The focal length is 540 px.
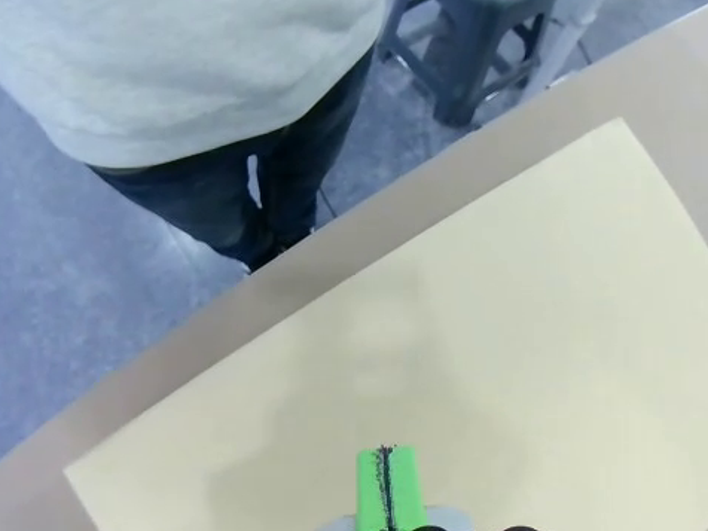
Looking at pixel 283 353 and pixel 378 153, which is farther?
pixel 378 153

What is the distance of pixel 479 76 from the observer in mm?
1187

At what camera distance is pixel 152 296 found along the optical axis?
4.252 feet

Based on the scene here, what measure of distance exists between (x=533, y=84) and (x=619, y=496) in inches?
47.66

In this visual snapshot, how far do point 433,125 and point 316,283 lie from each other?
3.638 feet

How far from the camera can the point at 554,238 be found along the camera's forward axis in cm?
24.6

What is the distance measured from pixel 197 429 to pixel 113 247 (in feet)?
4.071

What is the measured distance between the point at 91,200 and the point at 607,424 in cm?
141.9

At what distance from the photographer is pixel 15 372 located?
1236mm

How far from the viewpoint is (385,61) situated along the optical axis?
1.410 m

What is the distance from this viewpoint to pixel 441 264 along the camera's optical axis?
240 millimetres

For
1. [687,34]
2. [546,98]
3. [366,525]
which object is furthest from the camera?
[687,34]

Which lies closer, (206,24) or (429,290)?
(429,290)

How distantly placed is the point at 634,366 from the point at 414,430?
11.3 centimetres

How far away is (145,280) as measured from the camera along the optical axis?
4.279 feet

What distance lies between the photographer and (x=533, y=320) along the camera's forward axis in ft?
0.776

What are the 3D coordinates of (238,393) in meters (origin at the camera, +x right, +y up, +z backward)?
(-0.050, -0.054, -0.224)

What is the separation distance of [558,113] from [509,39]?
1.162 metres

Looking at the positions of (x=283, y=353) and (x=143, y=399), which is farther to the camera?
(x=143, y=399)

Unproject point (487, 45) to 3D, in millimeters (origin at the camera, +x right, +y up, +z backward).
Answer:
(281, 480, -1081)

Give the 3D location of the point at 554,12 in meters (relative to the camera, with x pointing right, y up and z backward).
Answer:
(0.479, 0.630, -1.168)

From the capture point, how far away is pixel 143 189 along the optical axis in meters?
0.511

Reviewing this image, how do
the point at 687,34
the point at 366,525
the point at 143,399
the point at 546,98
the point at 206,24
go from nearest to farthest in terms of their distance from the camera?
the point at 366,525
the point at 206,24
the point at 143,399
the point at 546,98
the point at 687,34
